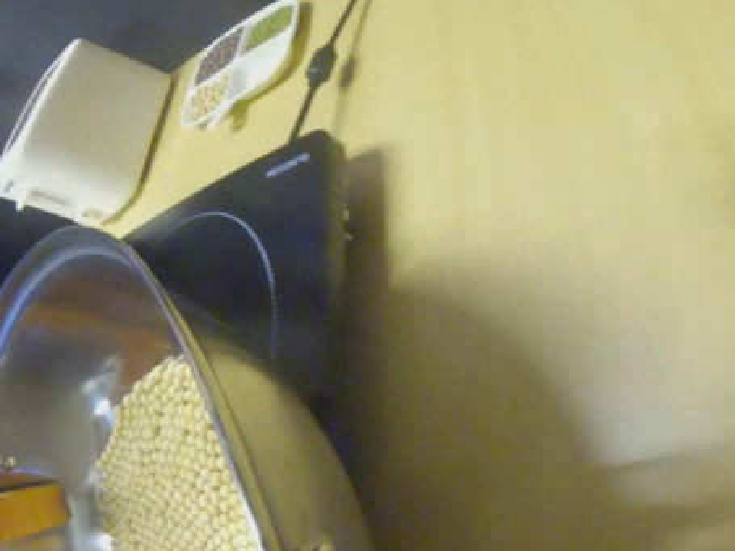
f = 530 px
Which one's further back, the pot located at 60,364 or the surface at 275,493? pot located at 60,364
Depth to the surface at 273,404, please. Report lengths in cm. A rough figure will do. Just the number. 12
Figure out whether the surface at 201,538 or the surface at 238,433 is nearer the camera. surface at 238,433
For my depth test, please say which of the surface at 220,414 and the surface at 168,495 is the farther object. surface at 168,495
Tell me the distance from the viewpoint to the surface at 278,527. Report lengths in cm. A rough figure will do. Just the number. 9
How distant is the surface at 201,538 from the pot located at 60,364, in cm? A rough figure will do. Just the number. 12
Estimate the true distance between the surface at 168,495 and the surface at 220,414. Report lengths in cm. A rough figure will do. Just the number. 15
